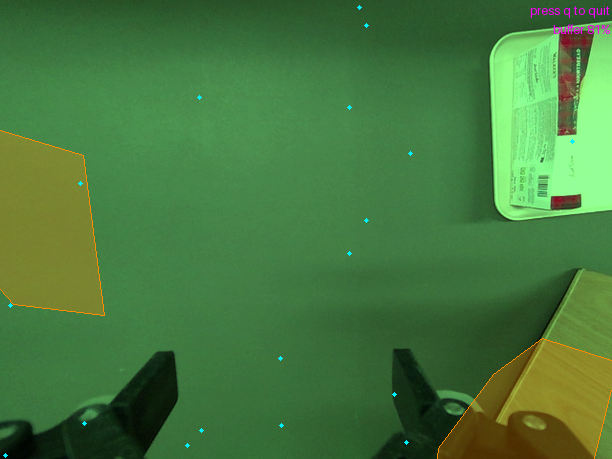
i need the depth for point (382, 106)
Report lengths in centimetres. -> 53.7 cm
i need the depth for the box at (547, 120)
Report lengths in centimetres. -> 46.4 cm
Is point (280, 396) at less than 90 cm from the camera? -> yes
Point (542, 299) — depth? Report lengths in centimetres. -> 58.3 cm
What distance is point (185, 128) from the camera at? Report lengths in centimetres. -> 54.1 cm
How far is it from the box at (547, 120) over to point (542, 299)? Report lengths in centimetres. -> 28.3 cm
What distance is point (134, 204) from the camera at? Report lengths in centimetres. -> 55.8 cm
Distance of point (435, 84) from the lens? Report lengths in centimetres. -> 53.2 cm
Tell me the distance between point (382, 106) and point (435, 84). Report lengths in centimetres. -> 8.1 cm
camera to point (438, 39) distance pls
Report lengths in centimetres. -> 52.2 cm
